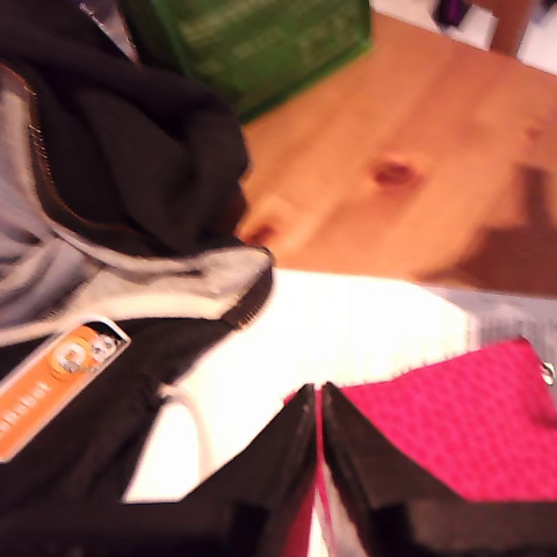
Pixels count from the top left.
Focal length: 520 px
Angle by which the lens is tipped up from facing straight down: 30°
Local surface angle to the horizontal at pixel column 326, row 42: 89°
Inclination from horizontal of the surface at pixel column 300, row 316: 0°
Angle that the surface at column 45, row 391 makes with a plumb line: 38°
